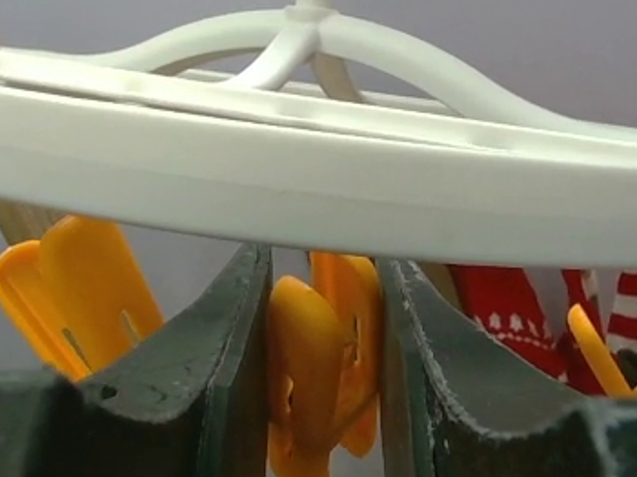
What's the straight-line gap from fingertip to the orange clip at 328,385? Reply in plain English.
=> Something like 41 mm.
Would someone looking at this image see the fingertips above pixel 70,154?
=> No.
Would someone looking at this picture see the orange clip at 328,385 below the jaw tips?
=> Yes.
